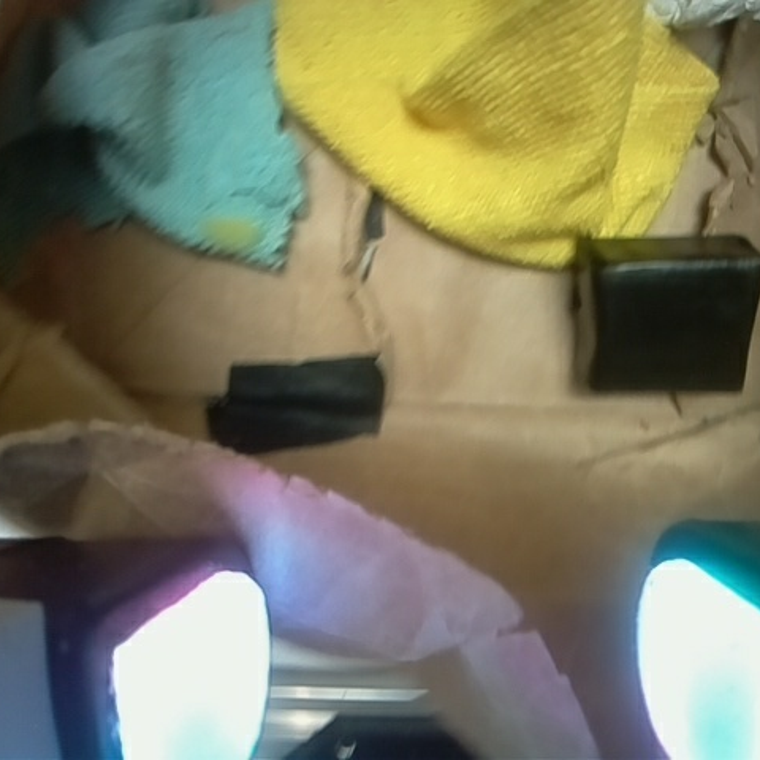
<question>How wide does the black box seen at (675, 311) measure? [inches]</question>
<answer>Maybe 1.9 inches.</answer>
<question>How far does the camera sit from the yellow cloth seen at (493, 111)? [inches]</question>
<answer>The camera is 4.7 inches from the yellow cloth seen at (493, 111).</answer>
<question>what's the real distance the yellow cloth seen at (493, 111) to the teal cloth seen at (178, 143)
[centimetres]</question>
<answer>I'd say 8.4 centimetres.</answer>
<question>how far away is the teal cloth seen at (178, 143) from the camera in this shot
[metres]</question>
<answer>Somewhere near 0.136 metres.</answer>
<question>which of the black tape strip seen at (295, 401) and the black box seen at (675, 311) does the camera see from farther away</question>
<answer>That's the black tape strip.</answer>
